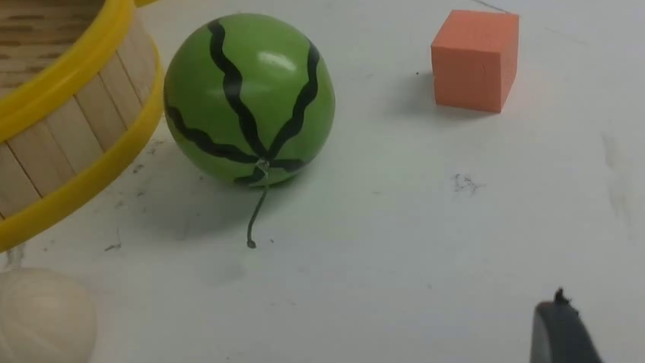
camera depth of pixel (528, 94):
34.7 cm
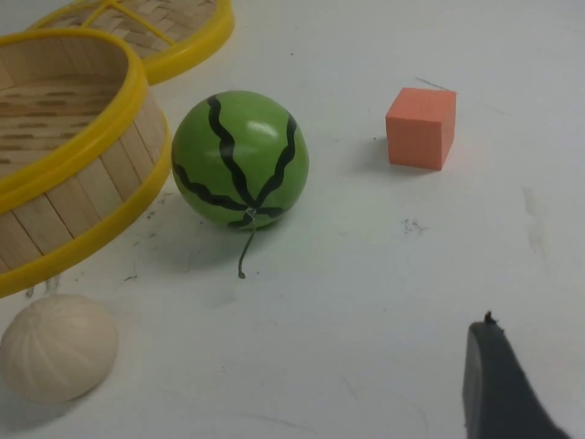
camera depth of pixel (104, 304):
31.7 cm
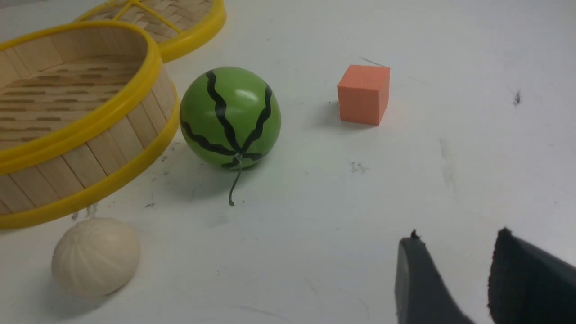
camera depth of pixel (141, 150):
34.3 cm
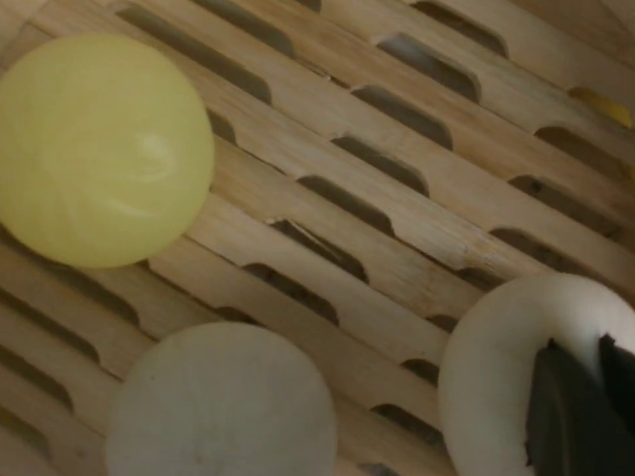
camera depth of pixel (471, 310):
13.9 cm
